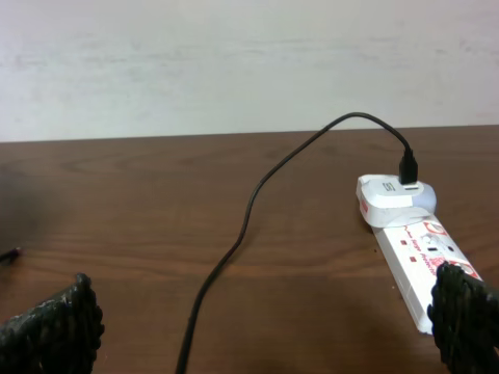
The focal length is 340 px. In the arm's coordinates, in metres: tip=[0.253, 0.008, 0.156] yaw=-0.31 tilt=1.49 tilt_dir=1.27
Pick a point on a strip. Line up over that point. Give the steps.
Strip: pixel (421, 259)
Going straight down, the gripper lands: below the picture
Offset right in the picture ≈ 0.136 m
Offset up in the picture ≈ 0.159 m
Picture right, in the arm's axes = (cos(yaw), sin(yaw)) = (cos(-0.31), sin(-0.31)) = (0.952, -0.305)
Picture up, in the arm's axes = (-sin(yaw), cos(yaw)) = (0.305, 0.952)
Move = offset right × picture right + offset up × picture up = 0.136 × (0.952, -0.305) + 0.159 × (0.305, 0.952) = (0.178, 0.110) m
New position = tip + move = (0.253, 0.008) + (0.178, 0.110) = (0.431, 0.118) m
Distance to move = √(0.178² + 0.110²) = 0.209 m
Lined up before moving (within 0.02 m)? 0.209 ≥ 0.02, so no
